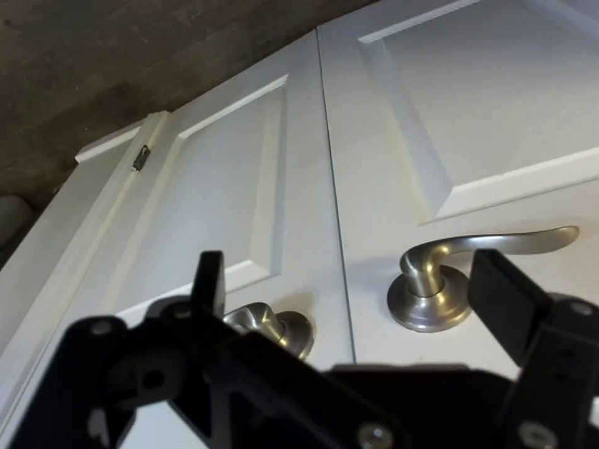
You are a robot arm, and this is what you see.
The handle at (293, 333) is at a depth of 40cm.
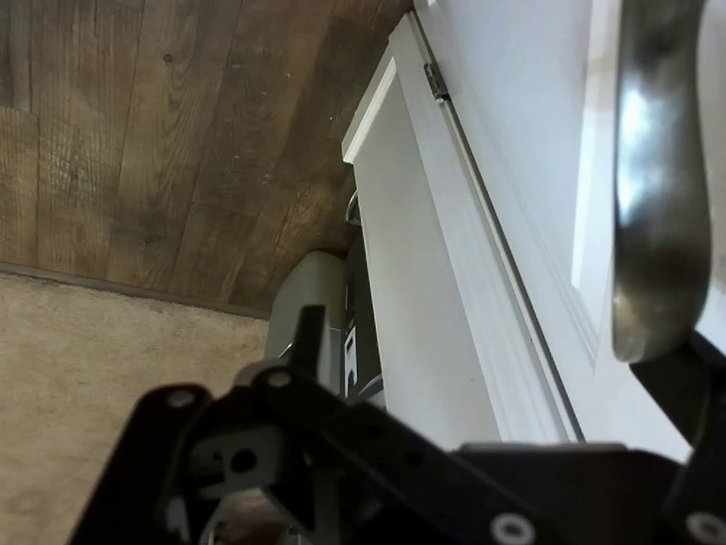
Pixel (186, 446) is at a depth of 10cm.
